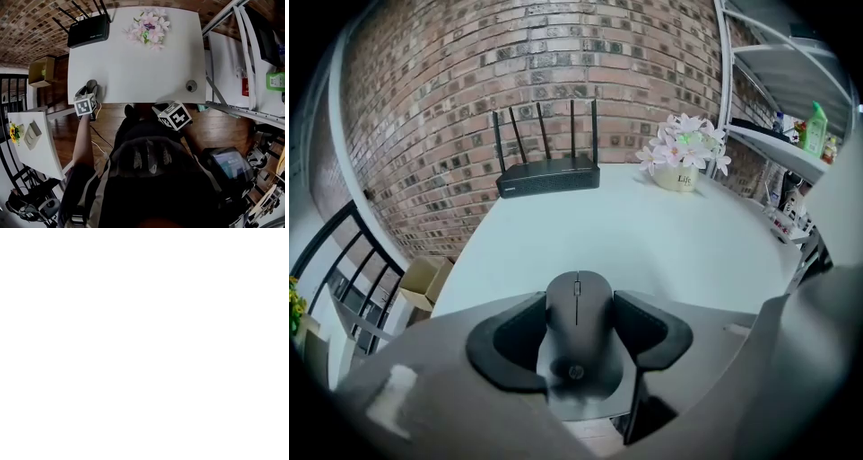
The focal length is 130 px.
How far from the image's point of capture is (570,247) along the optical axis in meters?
0.179

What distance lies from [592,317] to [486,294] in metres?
0.118

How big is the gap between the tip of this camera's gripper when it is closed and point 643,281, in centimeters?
6.8

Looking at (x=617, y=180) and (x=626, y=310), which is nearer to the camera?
(x=626, y=310)

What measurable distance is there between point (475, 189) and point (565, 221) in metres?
0.560

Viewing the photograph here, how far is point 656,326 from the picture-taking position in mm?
62

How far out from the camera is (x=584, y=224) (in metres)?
0.214

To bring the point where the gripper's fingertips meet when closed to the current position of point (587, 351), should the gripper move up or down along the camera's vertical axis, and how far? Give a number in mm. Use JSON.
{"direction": "down", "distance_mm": 43}

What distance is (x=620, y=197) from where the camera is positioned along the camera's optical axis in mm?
284

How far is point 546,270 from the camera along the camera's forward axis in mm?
152

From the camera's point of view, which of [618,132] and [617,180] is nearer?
[617,180]

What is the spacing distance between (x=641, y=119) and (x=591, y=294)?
1.999ft

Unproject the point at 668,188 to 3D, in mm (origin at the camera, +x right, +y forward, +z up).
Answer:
(238, 313, 98)

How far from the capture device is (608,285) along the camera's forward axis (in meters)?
0.121

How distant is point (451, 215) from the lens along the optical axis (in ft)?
1.902

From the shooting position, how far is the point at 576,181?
302 millimetres

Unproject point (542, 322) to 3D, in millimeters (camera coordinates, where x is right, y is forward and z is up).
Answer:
(-30, 97, -80)

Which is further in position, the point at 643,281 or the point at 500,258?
the point at 500,258

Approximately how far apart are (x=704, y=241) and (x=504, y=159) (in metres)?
0.642

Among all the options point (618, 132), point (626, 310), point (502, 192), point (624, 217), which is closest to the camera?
point (626, 310)

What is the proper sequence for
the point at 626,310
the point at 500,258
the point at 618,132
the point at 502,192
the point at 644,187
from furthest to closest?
the point at 618,132
the point at 644,187
the point at 502,192
the point at 500,258
the point at 626,310

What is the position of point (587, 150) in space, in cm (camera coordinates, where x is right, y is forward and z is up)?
(3.4, 48.5, 28.9)

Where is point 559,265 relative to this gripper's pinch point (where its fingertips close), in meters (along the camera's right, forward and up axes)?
(-0.030, 0.047, 0.006)

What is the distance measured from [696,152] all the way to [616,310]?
31.9 centimetres

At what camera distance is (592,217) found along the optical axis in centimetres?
22.9

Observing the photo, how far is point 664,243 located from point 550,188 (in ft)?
0.826

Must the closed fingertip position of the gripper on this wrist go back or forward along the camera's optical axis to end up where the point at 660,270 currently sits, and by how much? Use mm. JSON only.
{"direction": "forward", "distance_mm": 32}
